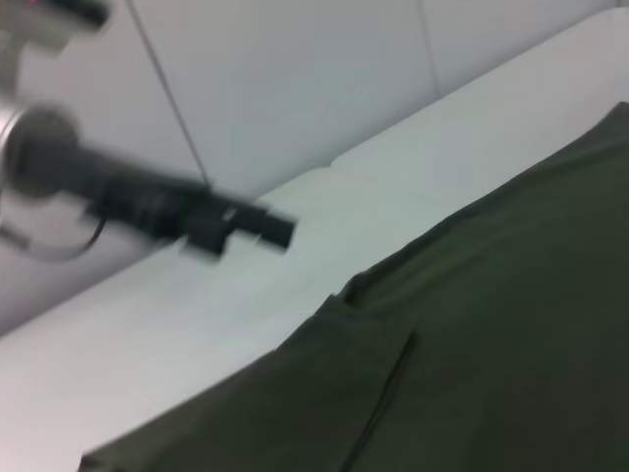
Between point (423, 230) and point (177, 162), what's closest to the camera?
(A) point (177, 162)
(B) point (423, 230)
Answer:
B
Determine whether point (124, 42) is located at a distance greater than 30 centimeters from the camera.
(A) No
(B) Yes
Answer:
B
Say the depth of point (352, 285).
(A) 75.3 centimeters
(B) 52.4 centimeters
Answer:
B
